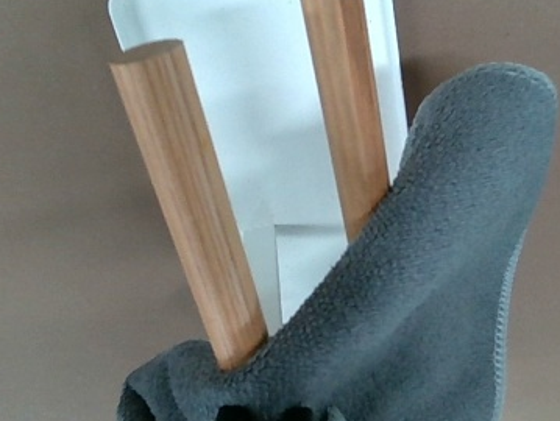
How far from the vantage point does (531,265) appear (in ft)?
1.006

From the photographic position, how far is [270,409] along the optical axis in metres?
0.148

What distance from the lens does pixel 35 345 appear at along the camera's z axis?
31.5 centimetres

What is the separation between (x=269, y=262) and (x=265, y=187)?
0.119ft

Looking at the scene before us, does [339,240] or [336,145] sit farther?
[339,240]

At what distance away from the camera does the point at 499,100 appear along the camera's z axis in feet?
0.550

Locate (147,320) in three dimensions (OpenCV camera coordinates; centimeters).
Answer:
(-6.8, 5.6, 31.1)

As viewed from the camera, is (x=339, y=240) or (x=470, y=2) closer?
(x=470, y=2)

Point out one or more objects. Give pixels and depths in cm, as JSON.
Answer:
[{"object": "sticks", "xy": [184, 191], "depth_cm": 12.8}, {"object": "tray", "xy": [255, 7], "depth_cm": 23.3}, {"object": "cloth", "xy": [423, 303], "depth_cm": 16.1}]

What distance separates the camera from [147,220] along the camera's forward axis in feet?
0.927

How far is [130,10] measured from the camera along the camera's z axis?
0.233 meters

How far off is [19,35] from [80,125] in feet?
0.137

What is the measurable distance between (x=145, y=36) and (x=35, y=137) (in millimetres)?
67

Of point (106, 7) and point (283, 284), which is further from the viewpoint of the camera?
point (283, 284)

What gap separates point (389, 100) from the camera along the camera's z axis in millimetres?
253

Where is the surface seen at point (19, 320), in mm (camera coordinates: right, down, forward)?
(-130, 55, 307)

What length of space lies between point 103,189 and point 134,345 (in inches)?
3.62

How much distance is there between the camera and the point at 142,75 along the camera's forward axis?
115 millimetres
